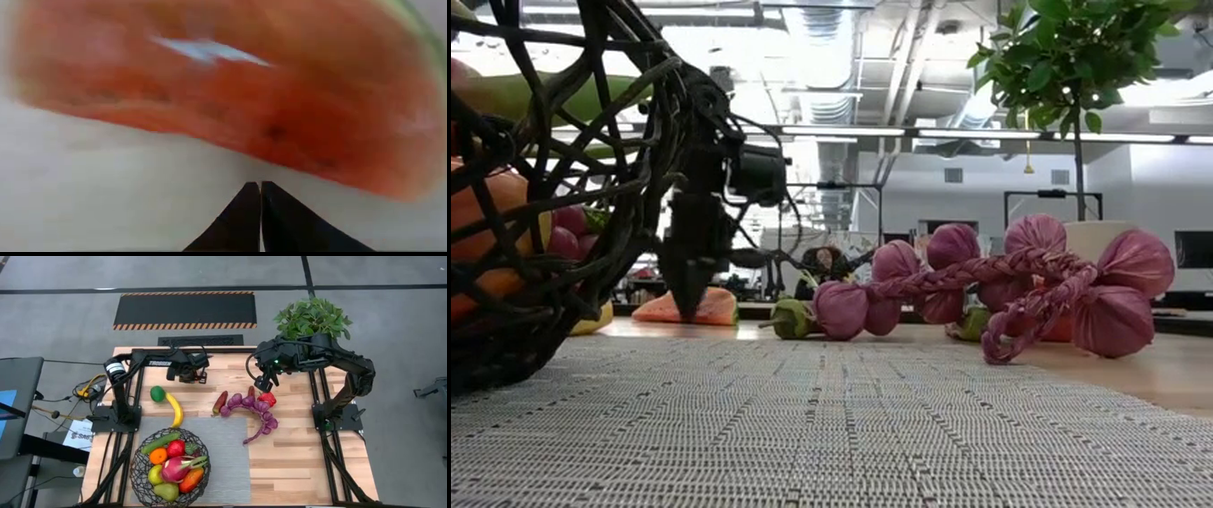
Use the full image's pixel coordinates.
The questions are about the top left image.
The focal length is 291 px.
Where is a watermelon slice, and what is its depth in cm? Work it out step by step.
Location: (229, 79)
Endpoints: (21, 1), (440, 108)
Apparent size = √((440 - 21)² + (108 - 1)²) = 432 px
Actual size ≈ 16.4 cm
Distance = focal length × actual size / apparent size = 291 × 16.4 / 432 = 11.0 cm
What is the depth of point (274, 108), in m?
0.109
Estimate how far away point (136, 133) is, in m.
0.117
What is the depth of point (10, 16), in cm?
11.4
